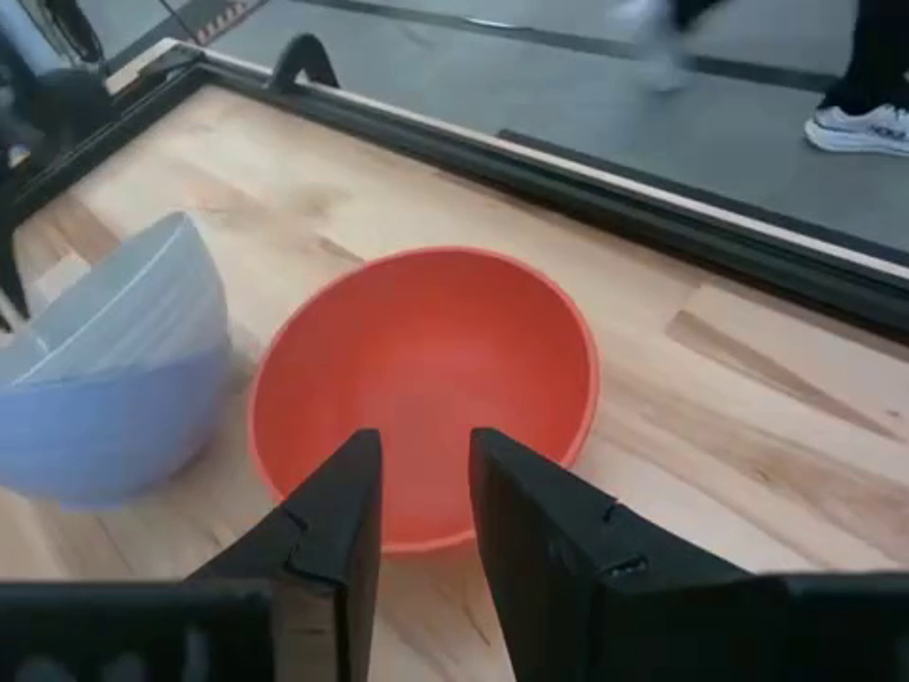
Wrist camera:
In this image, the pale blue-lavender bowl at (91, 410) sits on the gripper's left.
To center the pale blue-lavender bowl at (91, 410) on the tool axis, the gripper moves 12.7 cm left and 6.2 cm down.
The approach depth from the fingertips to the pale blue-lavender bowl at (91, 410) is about 13.7 cm.
